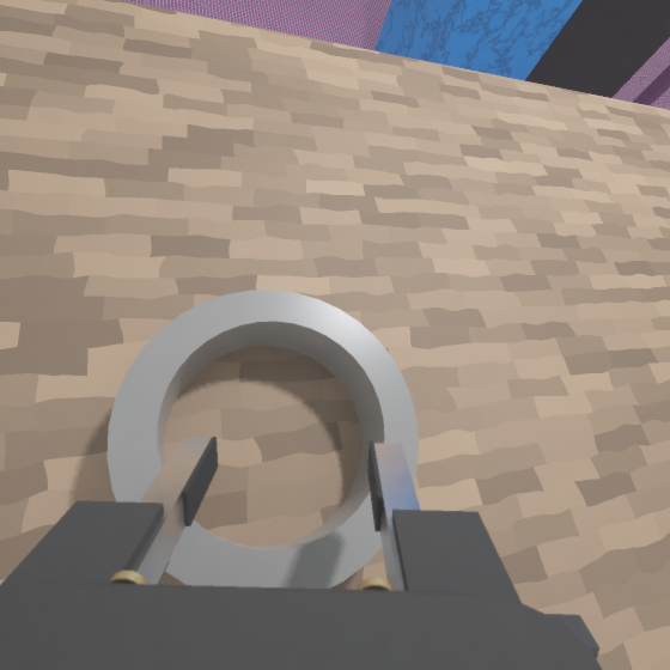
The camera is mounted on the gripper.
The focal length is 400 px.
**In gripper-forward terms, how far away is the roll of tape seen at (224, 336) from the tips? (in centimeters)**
Roughly 4.1 cm.

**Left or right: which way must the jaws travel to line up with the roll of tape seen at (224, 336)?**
That's left.

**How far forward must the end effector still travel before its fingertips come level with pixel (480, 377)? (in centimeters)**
Approximately 8.2 cm.

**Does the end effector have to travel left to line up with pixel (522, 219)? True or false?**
False.

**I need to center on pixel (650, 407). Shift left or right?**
Right, judging by the image.

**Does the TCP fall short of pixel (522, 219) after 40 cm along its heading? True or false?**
False.

